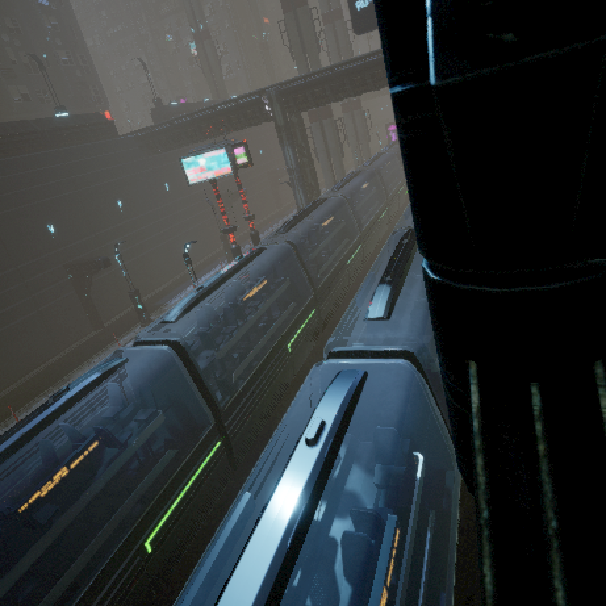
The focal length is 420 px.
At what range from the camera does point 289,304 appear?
18658 mm

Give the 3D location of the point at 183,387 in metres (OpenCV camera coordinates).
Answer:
(-3.40, 2.35, 12.18)

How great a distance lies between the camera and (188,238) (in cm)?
3806

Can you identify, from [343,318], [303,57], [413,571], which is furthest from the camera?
[303,57]

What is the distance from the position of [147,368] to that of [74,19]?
1790 inches

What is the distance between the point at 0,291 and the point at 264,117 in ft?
64.2

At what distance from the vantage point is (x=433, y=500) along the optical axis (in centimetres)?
922

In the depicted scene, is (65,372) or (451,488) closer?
(451,488)

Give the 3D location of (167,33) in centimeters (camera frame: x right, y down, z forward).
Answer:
(-2210, -4400, 6527)

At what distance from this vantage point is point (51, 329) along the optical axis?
1051 inches

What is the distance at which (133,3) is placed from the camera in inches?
2573

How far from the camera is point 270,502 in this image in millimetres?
5399

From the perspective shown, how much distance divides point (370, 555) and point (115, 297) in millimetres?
29420

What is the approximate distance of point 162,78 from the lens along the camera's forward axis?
237 ft

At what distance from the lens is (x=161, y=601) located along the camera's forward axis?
1171cm

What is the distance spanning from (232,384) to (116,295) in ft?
65.7

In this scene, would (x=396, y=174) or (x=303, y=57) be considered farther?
(x=396, y=174)

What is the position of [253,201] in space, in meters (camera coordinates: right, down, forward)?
(-5.83, -11.89, 48.23)

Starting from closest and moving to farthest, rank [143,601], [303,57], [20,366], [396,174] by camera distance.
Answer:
1. [143,601]
2. [20,366]
3. [303,57]
4. [396,174]

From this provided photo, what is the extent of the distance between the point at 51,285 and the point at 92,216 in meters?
5.92

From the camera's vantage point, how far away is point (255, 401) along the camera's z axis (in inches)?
575

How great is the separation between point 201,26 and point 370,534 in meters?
55.3

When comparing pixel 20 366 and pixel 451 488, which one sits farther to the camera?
pixel 20 366
